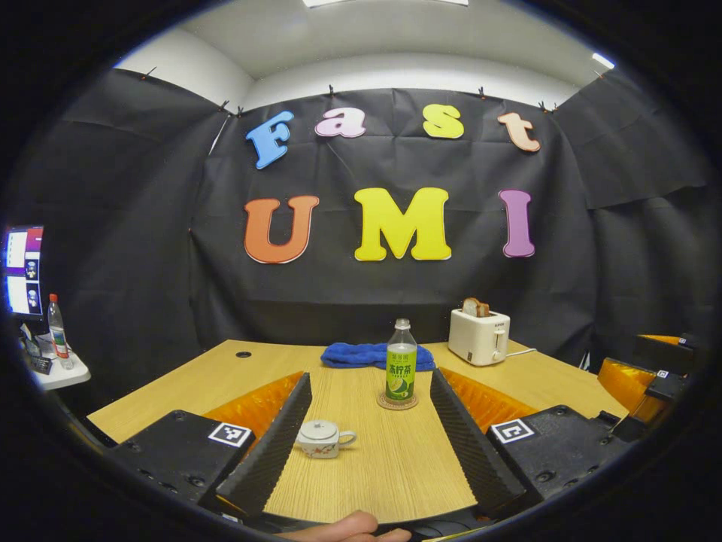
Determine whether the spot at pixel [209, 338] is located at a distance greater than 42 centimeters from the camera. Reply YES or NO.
YES
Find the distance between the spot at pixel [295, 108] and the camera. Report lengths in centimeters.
95.6 centimeters
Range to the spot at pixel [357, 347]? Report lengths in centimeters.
69.2 centimeters
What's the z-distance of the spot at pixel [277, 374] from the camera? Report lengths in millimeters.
554 millimeters
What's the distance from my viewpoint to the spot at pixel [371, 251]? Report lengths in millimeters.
825 millimeters
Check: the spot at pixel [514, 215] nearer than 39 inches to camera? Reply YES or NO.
YES
